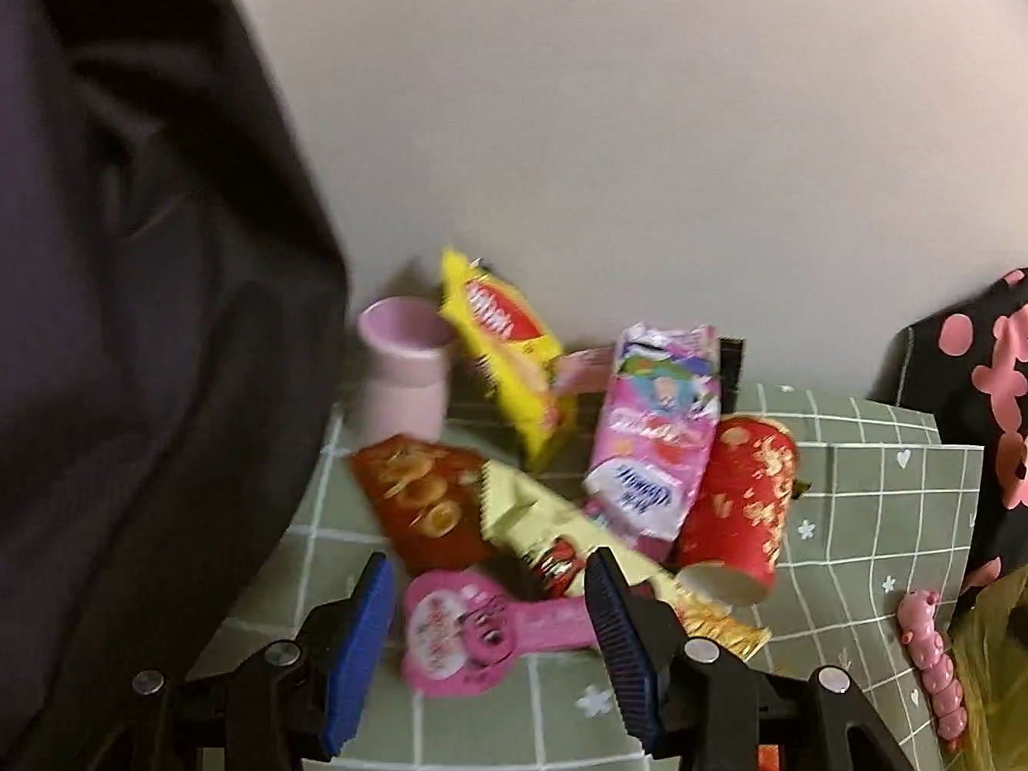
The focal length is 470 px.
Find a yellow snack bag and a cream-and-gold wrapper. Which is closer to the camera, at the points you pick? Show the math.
Yellow snack bag: pixel (500, 352), depth: about 22.0 cm
Cream-and-gold wrapper: pixel (538, 513), depth: about 18.4 cm
Compare the depths: 18.4 < 22.0
Closer: cream-and-gold wrapper
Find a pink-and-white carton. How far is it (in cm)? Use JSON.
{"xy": [653, 437], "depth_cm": 22.1}
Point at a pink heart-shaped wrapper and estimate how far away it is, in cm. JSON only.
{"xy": [462, 636], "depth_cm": 16.6}
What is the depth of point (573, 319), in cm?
26.8
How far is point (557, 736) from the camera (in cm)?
16.3
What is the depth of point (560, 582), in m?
0.174
